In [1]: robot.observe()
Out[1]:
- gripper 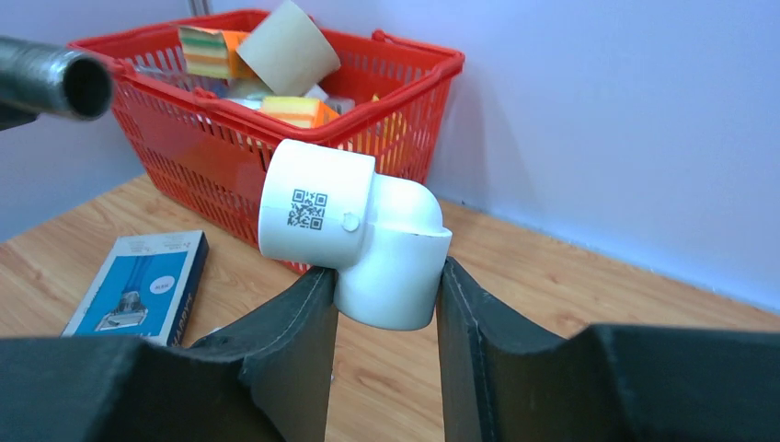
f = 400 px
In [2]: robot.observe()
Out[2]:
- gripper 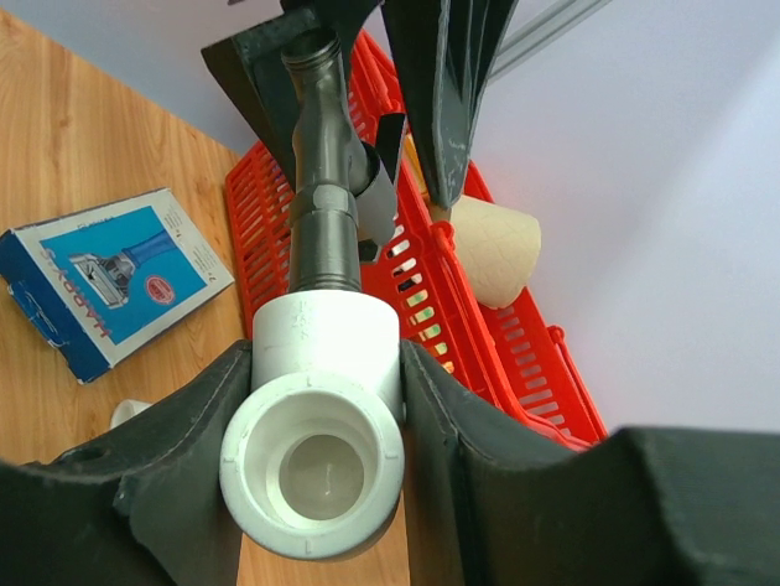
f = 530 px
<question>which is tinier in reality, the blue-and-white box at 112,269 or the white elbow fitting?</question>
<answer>the white elbow fitting</answer>
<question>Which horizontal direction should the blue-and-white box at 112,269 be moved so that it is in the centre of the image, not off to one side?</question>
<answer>right</answer>
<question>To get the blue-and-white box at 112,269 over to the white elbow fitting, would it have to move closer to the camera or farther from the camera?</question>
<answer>closer</answer>
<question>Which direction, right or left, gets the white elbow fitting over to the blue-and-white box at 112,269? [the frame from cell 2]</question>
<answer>left</answer>
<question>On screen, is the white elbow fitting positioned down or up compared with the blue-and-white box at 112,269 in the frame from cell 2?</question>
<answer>down</answer>
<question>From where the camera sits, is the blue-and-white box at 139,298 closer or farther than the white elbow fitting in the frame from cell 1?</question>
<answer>farther</answer>
